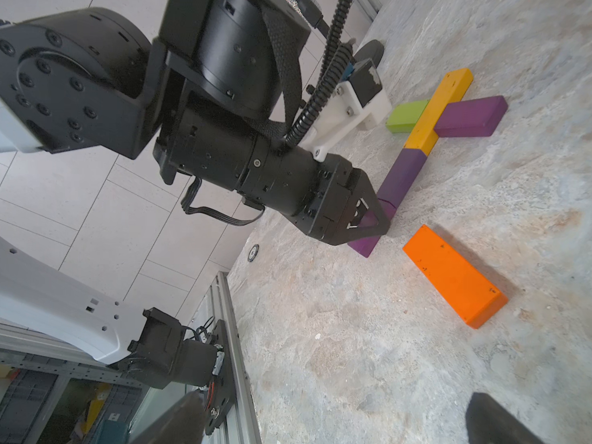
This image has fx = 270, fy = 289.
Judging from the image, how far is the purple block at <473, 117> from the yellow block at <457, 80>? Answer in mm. 68 millimetres
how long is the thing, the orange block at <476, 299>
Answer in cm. 8.8 centimetres
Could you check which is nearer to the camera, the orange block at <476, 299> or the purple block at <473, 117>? The orange block
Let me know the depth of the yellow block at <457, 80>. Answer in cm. 28.9 centimetres
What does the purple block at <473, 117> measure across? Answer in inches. 1.4 inches
